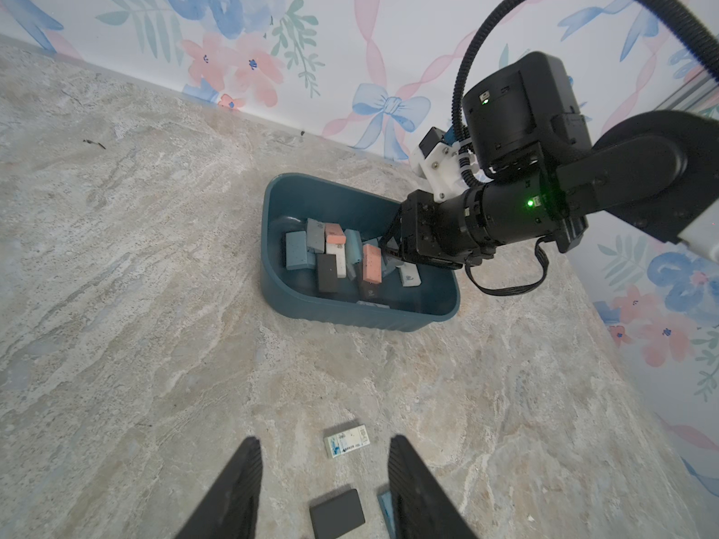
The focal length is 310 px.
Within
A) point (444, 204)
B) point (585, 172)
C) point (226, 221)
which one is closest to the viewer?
point (585, 172)

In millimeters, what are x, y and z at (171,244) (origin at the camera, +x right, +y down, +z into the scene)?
(-203, -25, 310)

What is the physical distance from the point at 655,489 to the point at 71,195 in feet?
2.705

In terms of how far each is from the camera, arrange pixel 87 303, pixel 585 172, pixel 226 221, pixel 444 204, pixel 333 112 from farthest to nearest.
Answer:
pixel 333 112, pixel 226 221, pixel 444 204, pixel 87 303, pixel 585 172

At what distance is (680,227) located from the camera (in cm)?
20.2

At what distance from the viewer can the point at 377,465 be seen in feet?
0.990

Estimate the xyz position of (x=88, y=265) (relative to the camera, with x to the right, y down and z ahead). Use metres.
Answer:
(-0.255, -0.004, 0.262)

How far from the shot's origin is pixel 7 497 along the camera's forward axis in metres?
0.173

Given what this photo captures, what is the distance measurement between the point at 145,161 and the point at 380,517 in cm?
43.8

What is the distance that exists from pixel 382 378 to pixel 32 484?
299mm

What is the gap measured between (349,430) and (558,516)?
27.8cm

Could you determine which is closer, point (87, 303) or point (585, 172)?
point (585, 172)

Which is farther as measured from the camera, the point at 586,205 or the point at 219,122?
the point at 219,122

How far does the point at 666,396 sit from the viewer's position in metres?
0.617

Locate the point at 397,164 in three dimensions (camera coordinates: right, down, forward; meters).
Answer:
(0.069, -0.190, 0.607)

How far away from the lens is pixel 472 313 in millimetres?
487

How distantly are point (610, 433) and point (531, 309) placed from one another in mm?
193

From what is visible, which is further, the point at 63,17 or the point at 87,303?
the point at 63,17

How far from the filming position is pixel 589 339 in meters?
0.602

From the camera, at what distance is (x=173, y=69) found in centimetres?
43.1

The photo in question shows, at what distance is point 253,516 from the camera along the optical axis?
0.080 meters

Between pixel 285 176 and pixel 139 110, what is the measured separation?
23.0 centimetres

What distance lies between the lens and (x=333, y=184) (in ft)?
1.246
